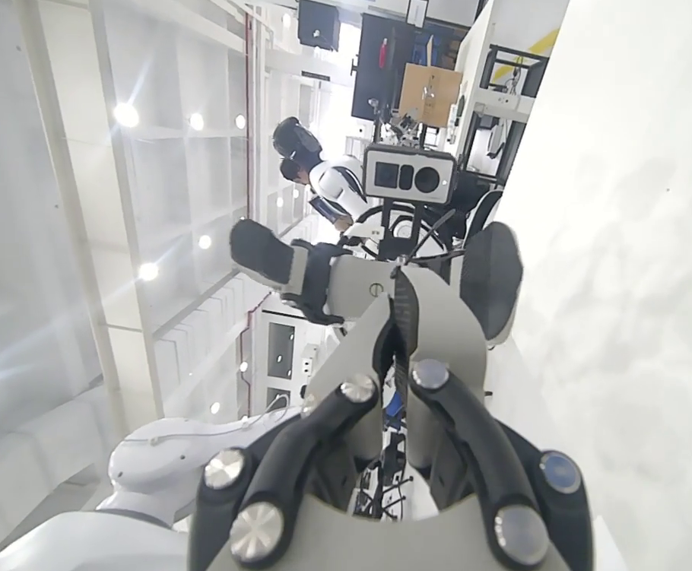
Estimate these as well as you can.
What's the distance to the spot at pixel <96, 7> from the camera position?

10.3 feet from the camera.

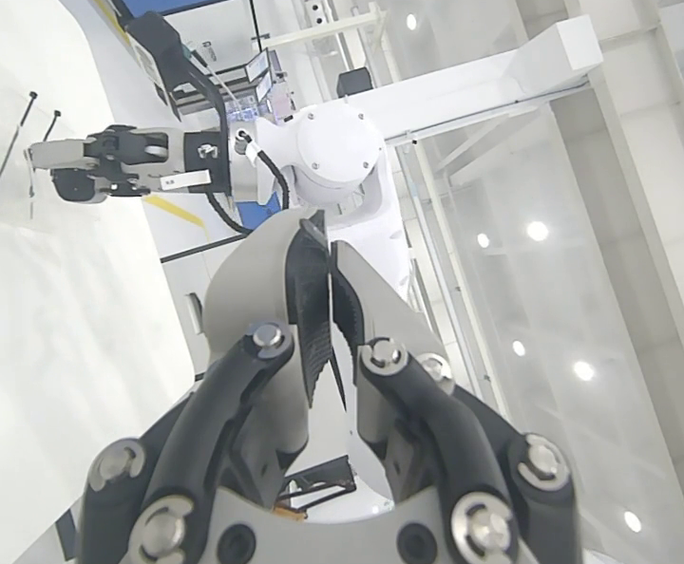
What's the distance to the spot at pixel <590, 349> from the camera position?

12.2 feet from the camera.

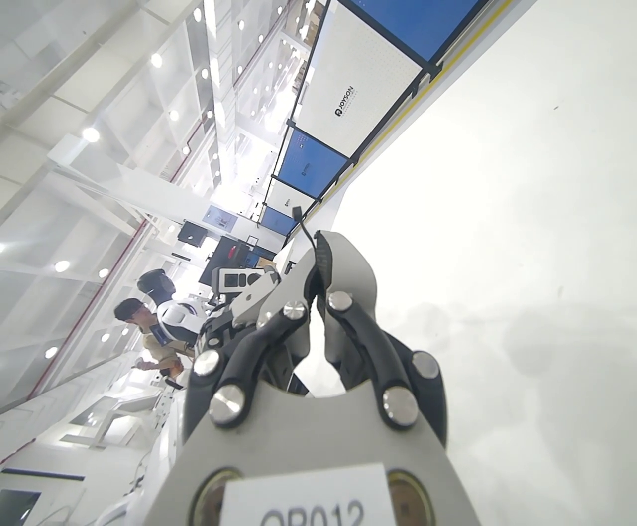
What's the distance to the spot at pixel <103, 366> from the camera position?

14.9 feet from the camera.

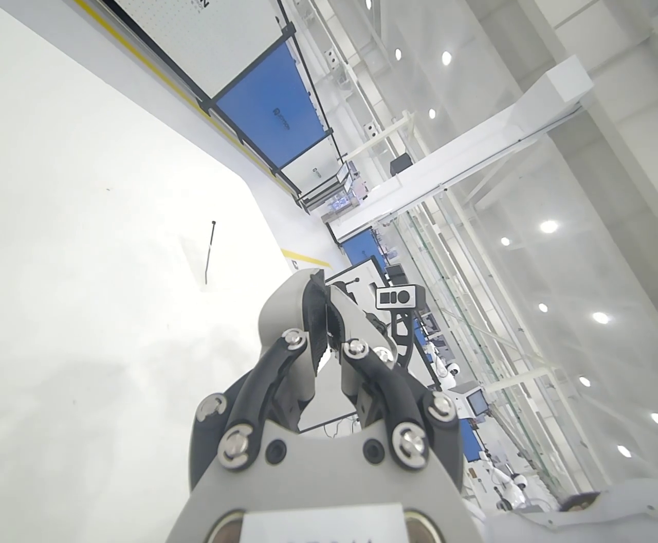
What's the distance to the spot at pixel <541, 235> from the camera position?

9.8 feet from the camera.

